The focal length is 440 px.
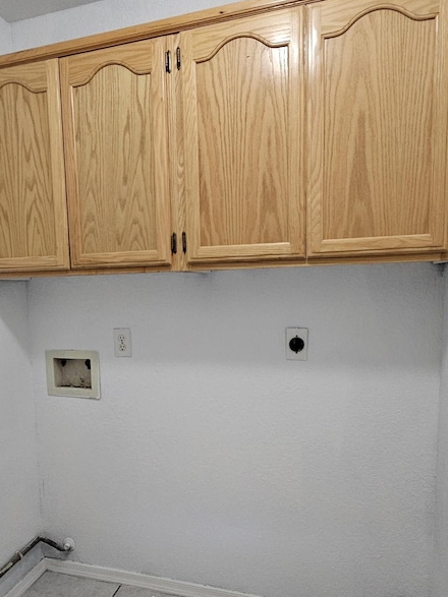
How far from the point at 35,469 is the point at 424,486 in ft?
5.32

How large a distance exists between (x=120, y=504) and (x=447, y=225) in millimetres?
1623

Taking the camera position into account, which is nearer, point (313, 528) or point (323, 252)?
point (323, 252)

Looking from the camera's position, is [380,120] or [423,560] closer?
[380,120]

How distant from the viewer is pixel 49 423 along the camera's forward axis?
6.29 feet

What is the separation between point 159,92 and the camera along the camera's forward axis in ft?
4.71

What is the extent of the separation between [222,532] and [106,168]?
1.46 metres

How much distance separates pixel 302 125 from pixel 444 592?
1505mm

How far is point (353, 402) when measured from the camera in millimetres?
1621

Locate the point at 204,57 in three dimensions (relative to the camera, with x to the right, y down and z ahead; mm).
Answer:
(-66, -714, 1404)

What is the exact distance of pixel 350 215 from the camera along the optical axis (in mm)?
1324

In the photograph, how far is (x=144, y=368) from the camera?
5.91 ft

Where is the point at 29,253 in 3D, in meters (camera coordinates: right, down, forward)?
(-0.70, -0.16, 1.56)

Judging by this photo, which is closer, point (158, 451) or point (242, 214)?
point (242, 214)

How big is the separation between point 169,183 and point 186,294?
468mm

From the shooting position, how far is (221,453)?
5.68 feet

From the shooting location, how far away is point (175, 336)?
176 centimetres

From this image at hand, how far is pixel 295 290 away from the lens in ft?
5.43

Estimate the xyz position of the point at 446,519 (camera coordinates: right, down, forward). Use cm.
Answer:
(70, 70, 141)

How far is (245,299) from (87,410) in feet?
2.81

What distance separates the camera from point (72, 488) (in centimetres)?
190
